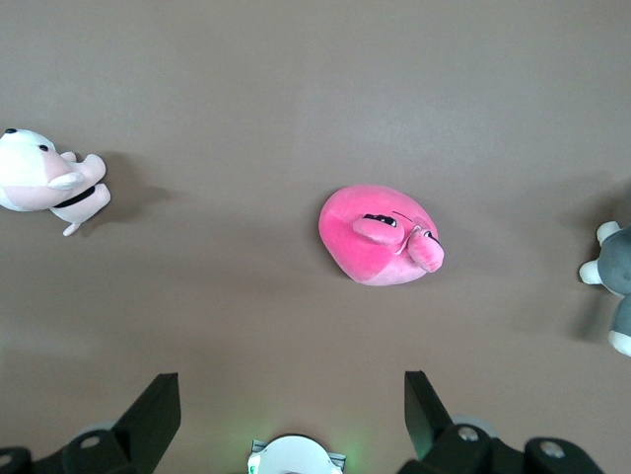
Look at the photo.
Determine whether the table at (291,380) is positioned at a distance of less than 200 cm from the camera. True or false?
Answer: True.
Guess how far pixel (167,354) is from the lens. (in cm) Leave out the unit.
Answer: 72.5
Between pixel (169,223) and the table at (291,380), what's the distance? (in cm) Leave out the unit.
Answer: 36.8
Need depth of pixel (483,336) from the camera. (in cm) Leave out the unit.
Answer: 68.8
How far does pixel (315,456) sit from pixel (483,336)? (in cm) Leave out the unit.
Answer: 38.6
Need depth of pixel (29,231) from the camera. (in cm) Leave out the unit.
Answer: 69.4
